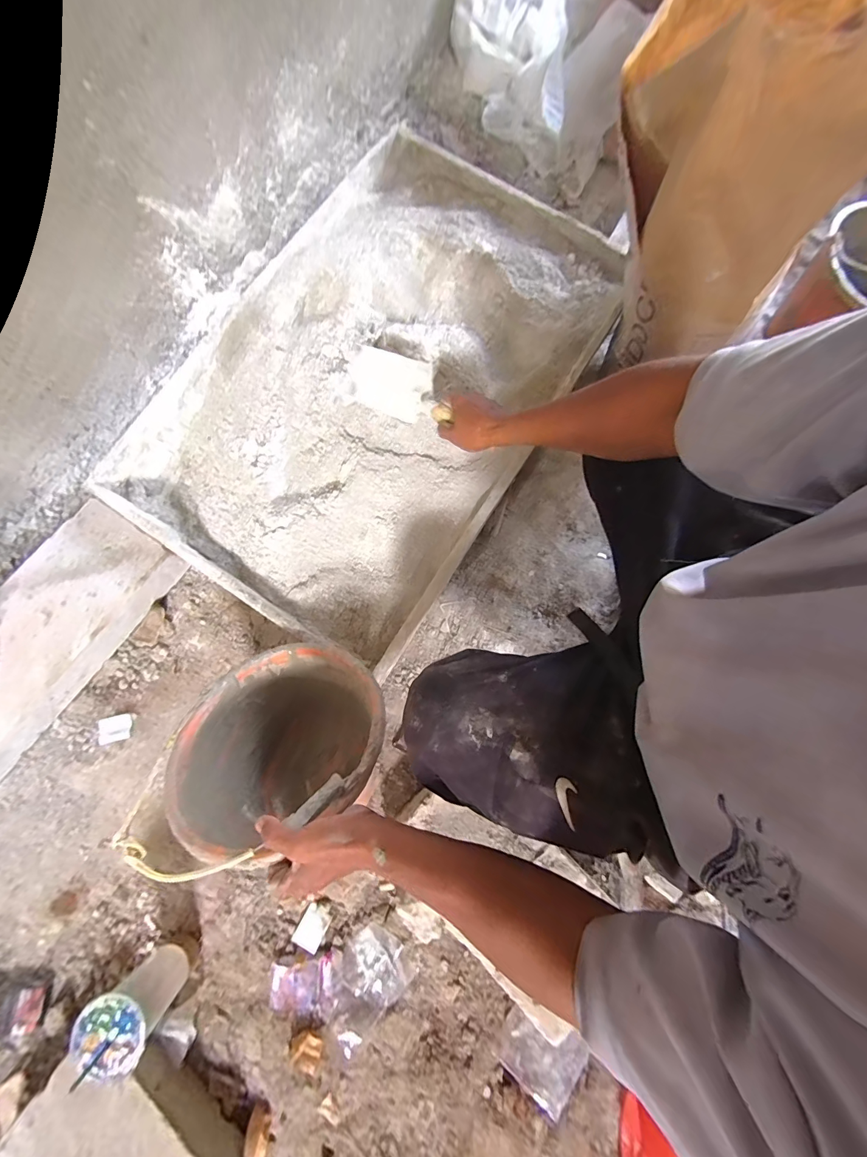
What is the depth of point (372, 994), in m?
0.622
